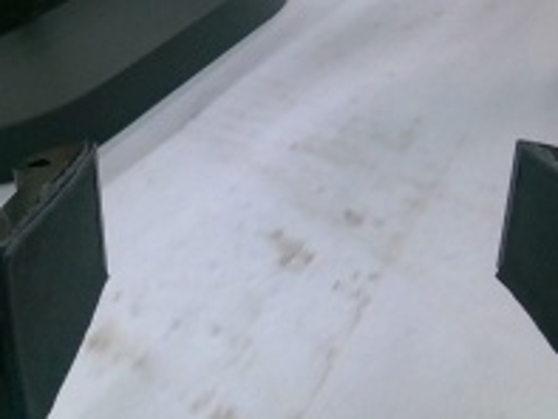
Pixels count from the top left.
1. Checking: how far is point (465, 360) from point (488, 137)? Report lengths in centimeters.
12.2
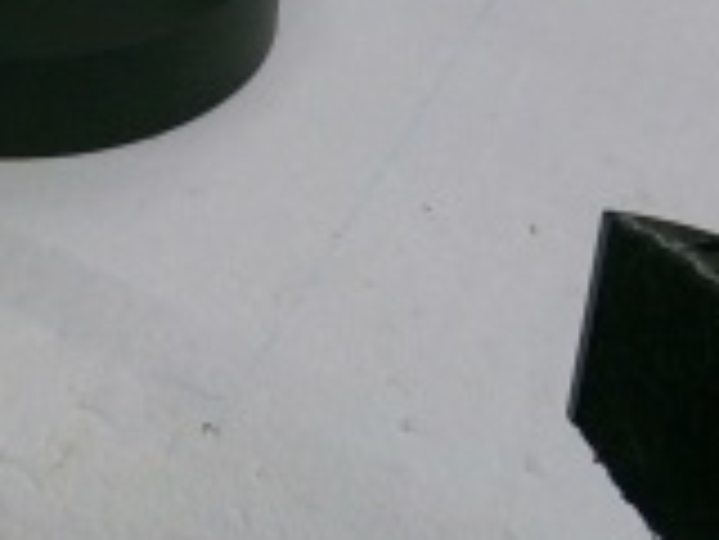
2. Checking: how far is point (550, 299) from point (267, 515)? Report lengths in centimeters.
8.8
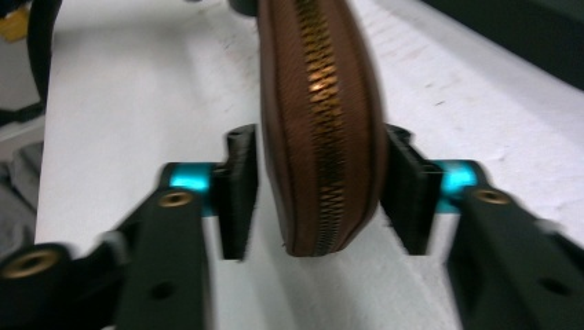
3. Checking: how far is point (296, 282) from point (320, 305)? Report lengths in centimeters.
1.3
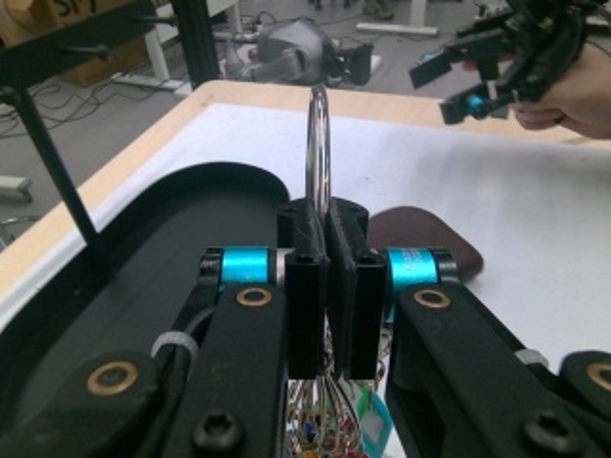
4. Checking: how far is point (363, 37) from point (476, 134)? Report lengths in centimeters.
223.7
